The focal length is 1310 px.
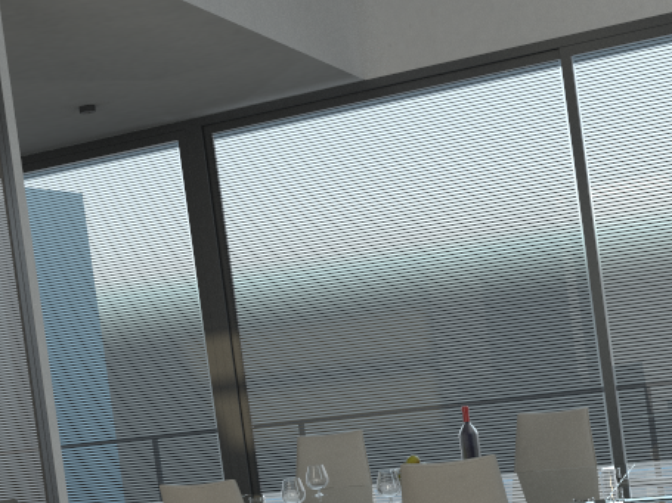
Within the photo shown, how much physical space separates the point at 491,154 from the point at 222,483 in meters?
2.78

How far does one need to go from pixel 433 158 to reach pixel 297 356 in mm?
1266

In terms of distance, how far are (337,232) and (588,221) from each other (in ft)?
4.20

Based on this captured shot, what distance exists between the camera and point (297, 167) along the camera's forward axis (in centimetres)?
709

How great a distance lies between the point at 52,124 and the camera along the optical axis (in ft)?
22.3

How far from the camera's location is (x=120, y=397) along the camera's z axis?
738 centimetres

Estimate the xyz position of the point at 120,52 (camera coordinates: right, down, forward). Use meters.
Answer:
(-0.89, -0.82, 5.45)

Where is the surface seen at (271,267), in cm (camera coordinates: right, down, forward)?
(-35, 9, 713)

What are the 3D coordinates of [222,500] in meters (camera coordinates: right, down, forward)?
(-0.40, 0.89, 4.59)

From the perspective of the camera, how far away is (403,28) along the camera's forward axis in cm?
689

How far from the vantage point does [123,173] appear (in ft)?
24.3

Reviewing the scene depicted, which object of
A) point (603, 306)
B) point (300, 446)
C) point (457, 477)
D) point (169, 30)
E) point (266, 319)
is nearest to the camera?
point (457, 477)

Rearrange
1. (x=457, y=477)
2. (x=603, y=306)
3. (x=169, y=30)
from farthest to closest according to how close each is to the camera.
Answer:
(x=603, y=306)
(x=169, y=30)
(x=457, y=477)

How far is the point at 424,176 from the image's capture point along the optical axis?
687 cm

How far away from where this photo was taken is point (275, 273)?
7.12m

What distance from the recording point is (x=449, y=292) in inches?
269

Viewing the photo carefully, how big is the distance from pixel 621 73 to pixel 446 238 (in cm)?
114

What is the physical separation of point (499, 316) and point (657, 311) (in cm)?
75

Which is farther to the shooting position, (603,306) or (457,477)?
(603,306)

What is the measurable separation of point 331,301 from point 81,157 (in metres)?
1.71

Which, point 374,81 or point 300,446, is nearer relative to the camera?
point 300,446

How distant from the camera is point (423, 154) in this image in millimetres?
6879
